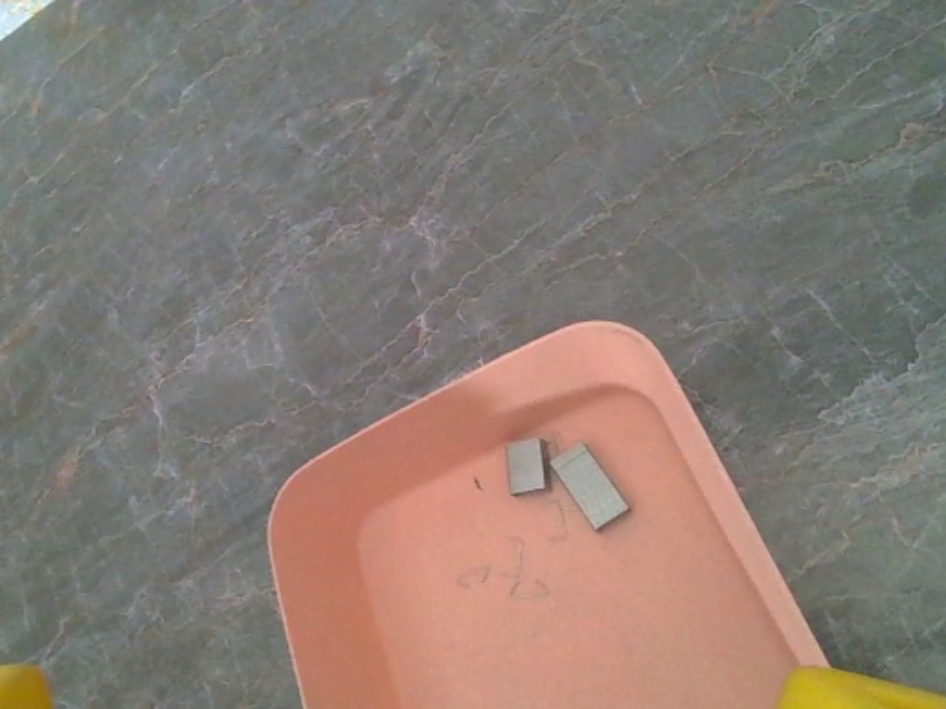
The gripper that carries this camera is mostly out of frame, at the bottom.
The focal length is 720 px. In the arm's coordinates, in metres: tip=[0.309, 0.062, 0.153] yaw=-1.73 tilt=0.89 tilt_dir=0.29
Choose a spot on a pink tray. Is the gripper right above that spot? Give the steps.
Pink tray: pixel (610, 665)
Spot straight below the gripper: (636, 682)
Offset right in the picture ≈ -0.007 m
Offset up in the picture ≈ 0.005 m
Picture right, in the arm's axes = (cos(yaw), sin(yaw)) = (cos(-1.73), sin(-1.73)) = (-0.159, -0.987)
Picture up, in the arm's axes = (-sin(yaw), cos(yaw)) = (0.987, -0.159)
Move = offset right × picture right + offset up × picture up = -0.007 × (-0.159, -0.987) + 0.005 × (0.987, -0.159) = (0.006, 0.006) m
Target = tip + move = (0.309, 0.062) + (0.006, 0.006) = (0.315, 0.068) m
Distance to move = √(0.006² + 0.006²) = 0.008 m
Lined up (within 0.02 m)? 0.008 < 0.02, so yes
